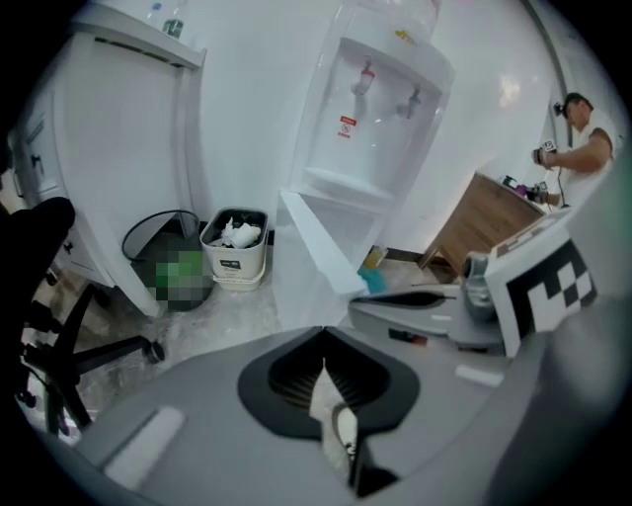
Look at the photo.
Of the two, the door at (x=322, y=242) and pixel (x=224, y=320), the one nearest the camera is the door at (x=322, y=242).
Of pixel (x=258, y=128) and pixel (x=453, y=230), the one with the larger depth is pixel (x=453, y=230).
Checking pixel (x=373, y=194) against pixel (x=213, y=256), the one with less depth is pixel (x=373, y=194).
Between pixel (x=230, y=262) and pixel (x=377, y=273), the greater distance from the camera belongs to pixel (x=377, y=273).
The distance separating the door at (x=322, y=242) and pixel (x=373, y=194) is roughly 198 mm.
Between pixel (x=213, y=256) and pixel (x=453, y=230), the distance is 1153 mm.
